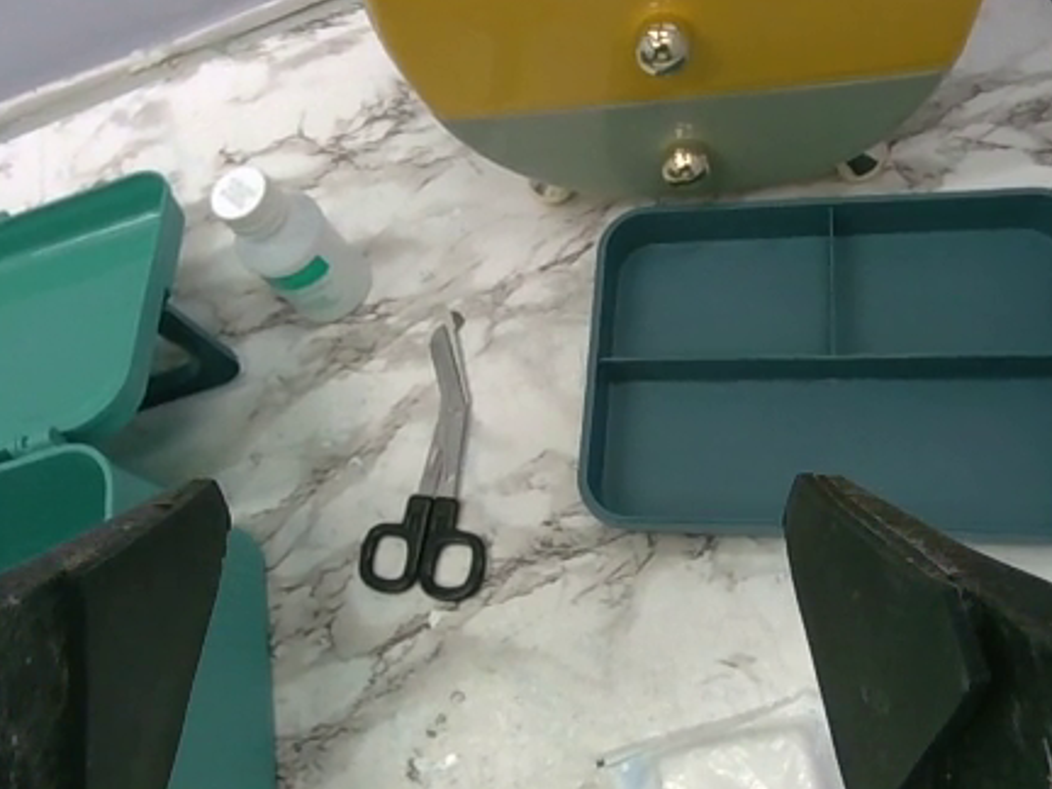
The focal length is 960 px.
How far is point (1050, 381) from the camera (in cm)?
40.9
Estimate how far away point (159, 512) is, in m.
0.126
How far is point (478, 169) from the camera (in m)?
0.532
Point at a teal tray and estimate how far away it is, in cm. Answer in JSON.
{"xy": [909, 347], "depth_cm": 43.0}
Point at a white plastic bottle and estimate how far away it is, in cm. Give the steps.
Pixel: (286, 239)
Edge pixels: (257, 273), (321, 209)
Span in pixels = sqrt((321 - 257)^2 + (273 - 209)^2) = 91 px
Physical span: about 4.4 cm
Distance = focal length * physical span / span in pixels = 960 * 4.4 / 91 = 46.4 cm
